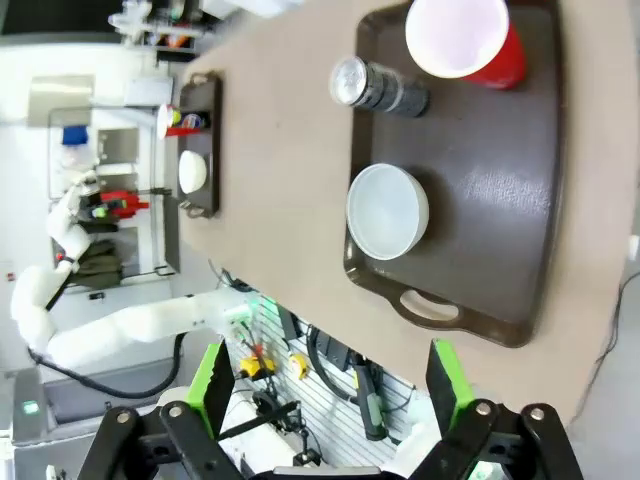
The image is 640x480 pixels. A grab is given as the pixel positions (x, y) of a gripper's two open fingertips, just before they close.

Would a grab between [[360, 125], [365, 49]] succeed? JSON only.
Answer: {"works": true}

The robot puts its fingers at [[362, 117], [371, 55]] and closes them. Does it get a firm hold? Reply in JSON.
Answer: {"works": true}

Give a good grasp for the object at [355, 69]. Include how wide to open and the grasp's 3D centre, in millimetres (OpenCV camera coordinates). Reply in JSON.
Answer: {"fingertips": [[361, 117], [378, 55]], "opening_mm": 72, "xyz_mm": [53, -175, 365]}

